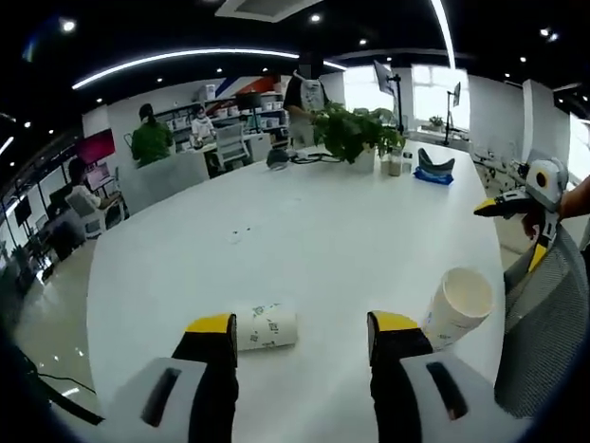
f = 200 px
Which of the leafy green potted plant at (351, 132) and the large white tabletop at (305, 230) is the camera farther from?
Answer:
The leafy green potted plant.
Estimate the distance between the camera and the point at (136, 175). [centimetres] A rough figure will do. Write numbers in words.
Answer:
Seventy-three centimetres.
Does the point at (206, 312) fall at a range of less than 20 centimetres from the camera? Answer yes or no.
Answer:
No.
